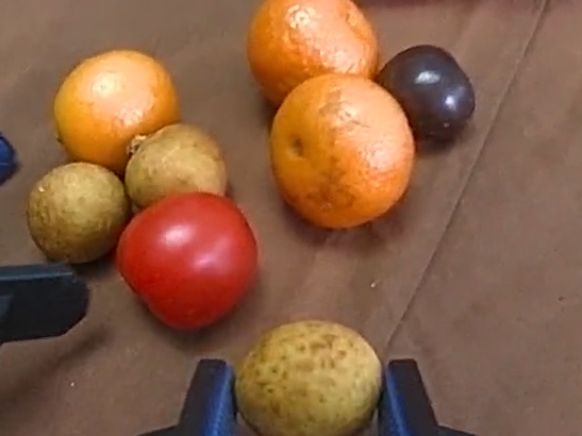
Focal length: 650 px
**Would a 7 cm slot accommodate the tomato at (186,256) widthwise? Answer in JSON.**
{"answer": true}

